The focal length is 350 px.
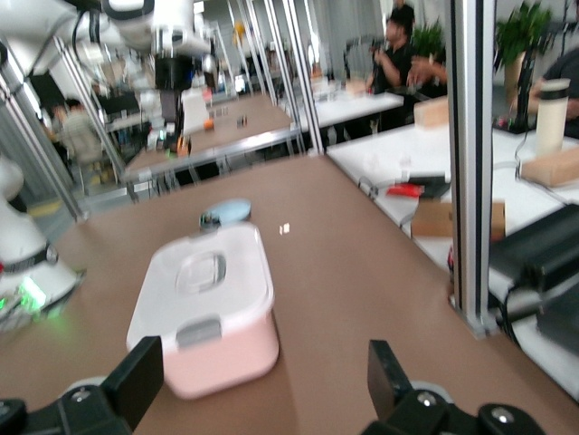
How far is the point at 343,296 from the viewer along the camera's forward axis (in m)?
0.728

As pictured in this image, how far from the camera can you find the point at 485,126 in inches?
17.45

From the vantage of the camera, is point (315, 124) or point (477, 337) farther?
point (315, 124)

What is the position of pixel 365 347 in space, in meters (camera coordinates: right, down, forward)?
(0.128, 0.221, 0.600)

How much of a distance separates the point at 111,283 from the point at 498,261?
0.983 metres

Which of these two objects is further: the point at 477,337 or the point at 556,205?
the point at 556,205

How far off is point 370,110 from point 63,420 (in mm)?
2518

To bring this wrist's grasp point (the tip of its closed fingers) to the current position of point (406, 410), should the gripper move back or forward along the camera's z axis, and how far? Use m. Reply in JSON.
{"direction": "back", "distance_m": 0.065}

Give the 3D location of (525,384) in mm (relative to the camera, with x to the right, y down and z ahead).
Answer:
(321, 228, 477)

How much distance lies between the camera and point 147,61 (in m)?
0.711

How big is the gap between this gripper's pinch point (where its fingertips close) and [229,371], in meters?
0.458

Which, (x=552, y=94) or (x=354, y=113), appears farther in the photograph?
(x=354, y=113)

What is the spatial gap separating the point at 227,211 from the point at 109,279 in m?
0.425

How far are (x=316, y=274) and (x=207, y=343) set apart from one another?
13.80 inches

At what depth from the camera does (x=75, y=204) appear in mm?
1583

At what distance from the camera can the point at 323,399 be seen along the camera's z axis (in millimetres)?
533

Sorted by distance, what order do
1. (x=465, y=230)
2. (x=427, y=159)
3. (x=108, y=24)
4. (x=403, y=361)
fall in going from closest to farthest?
1. (x=465, y=230)
2. (x=403, y=361)
3. (x=108, y=24)
4. (x=427, y=159)

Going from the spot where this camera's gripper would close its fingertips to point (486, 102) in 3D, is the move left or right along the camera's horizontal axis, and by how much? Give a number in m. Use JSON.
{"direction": "right", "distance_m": 0.251}

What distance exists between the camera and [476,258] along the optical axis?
1.733 feet

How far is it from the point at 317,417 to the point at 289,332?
7.27 inches

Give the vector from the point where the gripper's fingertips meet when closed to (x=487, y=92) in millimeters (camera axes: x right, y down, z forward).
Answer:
(249, -213, 260)

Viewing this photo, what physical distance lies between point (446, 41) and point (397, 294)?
456 millimetres

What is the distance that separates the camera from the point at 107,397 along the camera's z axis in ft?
0.359

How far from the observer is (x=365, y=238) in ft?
2.969

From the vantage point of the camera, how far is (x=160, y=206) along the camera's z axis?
1515 millimetres

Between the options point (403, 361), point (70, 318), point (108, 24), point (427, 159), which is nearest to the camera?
point (403, 361)

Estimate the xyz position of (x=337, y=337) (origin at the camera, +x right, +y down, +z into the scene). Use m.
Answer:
(0.084, 0.215, 0.635)
